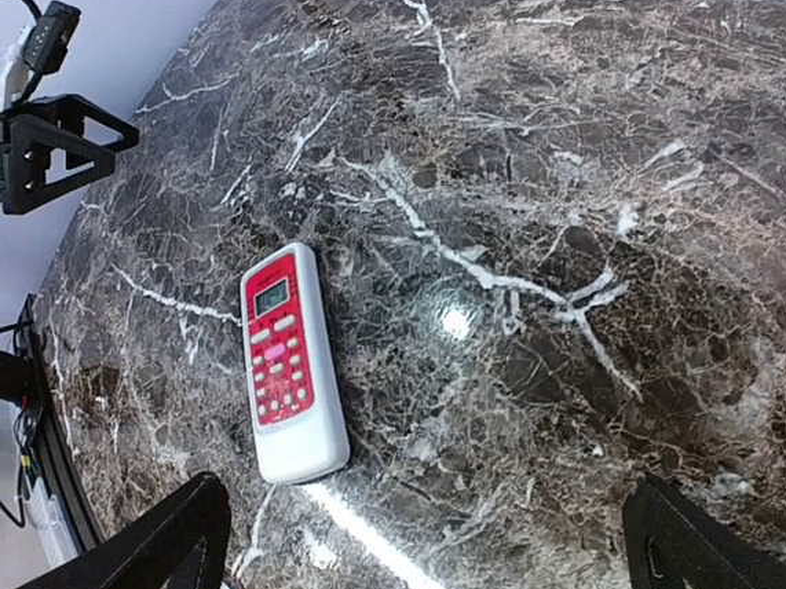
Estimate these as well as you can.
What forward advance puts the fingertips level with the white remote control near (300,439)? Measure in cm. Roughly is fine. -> ~9 cm
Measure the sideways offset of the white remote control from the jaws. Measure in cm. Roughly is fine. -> left by 6 cm
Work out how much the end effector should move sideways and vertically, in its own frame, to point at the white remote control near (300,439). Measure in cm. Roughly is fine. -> left by 6 cm / down by 8 cm
